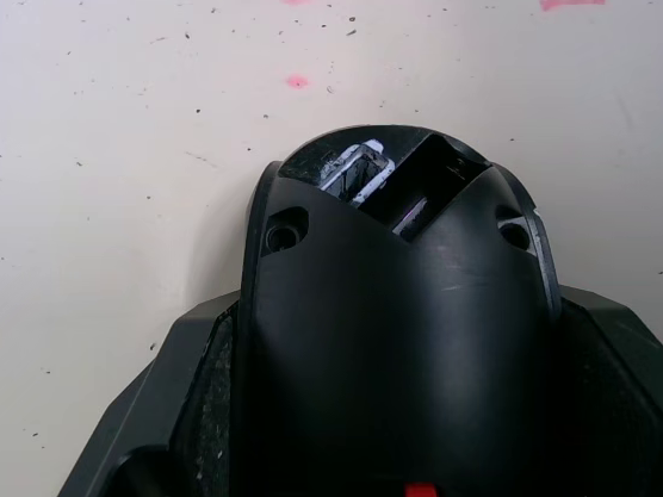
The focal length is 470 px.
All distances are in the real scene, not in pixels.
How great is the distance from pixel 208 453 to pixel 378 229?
4.6 cm

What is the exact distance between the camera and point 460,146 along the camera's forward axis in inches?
3.95

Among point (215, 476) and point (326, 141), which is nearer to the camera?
point (215, 476)

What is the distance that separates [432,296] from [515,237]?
0.080 ft

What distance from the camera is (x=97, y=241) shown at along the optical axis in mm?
114

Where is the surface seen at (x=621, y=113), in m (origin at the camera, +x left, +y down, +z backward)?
(-0.080, -0.037, -0.125)

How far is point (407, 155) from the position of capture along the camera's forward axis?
3.85 inches

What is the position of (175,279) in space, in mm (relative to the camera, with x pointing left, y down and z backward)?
(36, 7, -108)

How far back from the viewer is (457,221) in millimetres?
87

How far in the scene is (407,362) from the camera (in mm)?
74

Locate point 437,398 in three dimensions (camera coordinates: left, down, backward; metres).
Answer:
(-0.016, 0.023, -0.072)

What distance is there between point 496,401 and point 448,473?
0.013 metres

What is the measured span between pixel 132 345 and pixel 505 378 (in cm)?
7.6

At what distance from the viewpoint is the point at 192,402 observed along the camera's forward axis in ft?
0.205

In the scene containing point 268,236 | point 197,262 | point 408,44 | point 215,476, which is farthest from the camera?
point 408,44

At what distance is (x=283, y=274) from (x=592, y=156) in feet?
0.294

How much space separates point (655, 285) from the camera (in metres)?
0.103

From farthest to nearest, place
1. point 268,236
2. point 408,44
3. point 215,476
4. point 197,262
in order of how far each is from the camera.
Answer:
1. point 408,44
2. point 197,262
3. point 268,236
4. point 215,476

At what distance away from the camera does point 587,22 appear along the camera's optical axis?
14.2 cm

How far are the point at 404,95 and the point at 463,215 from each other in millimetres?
57

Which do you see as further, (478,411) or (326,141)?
(326,141)

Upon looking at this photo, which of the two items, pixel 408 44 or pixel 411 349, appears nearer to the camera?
pixel 411 349

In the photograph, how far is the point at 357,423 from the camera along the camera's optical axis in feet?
0.233
